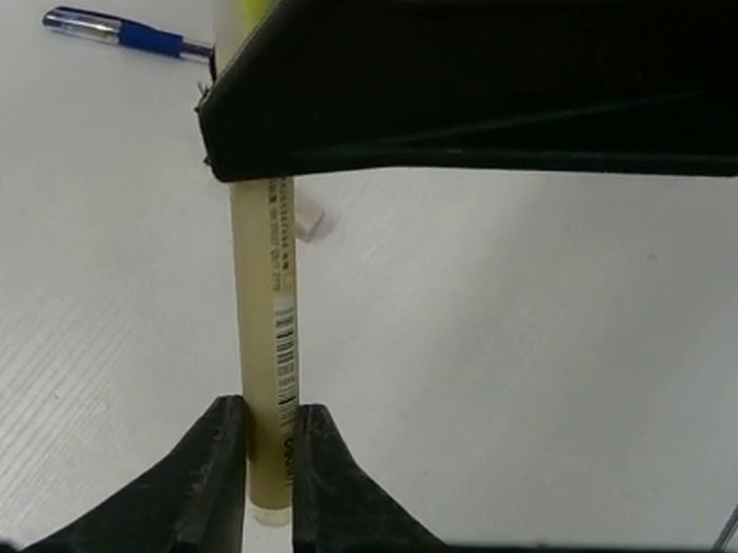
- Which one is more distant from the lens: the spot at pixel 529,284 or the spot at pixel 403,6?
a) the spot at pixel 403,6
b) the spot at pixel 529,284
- b
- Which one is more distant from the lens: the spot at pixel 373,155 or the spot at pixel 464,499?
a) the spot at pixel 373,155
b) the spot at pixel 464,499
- b
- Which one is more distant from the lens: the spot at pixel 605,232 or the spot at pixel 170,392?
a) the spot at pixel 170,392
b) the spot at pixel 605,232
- b
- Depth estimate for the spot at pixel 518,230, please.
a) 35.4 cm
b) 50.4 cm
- a
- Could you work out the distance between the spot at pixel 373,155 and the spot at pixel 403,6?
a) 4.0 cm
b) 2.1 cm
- b
